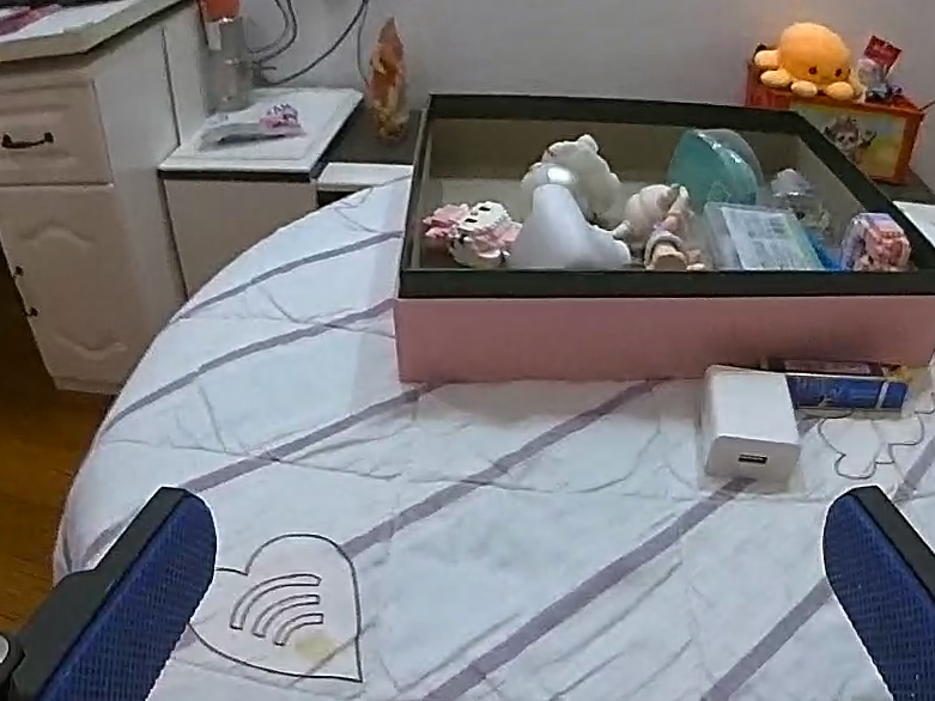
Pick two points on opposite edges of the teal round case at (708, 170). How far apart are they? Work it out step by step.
Real size ~ 6.5 cm
Edge pixels: (667, 170), (762, 170)
Size in the image = 762 - 667 = 95 px
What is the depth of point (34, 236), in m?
1.11
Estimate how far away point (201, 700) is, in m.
0.20
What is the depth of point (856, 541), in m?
0.10
